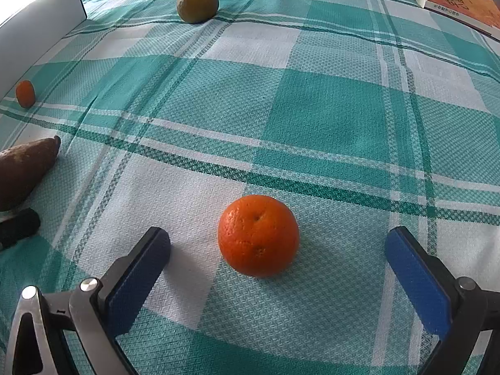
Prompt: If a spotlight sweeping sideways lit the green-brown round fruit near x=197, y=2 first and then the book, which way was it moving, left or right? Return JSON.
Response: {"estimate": "right"}

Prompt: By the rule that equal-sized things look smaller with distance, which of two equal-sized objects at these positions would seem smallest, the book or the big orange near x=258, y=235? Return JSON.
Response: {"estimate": "the book"}

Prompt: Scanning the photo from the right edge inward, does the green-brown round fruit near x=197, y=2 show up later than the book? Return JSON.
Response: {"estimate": "yes"}

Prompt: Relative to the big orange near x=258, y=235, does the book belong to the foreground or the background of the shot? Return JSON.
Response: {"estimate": "the background"}

